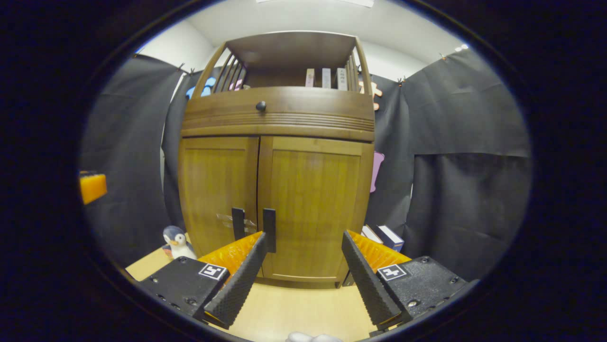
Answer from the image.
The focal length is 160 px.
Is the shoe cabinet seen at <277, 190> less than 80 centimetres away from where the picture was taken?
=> Yep.
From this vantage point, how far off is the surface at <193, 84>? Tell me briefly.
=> Measured from the camera, the surface at <193, 84> is 55.2 centimetres away.
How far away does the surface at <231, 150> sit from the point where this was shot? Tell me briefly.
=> From the viewpoint of this photo, the surface at <231, 150> is 34.1 centimetres away.
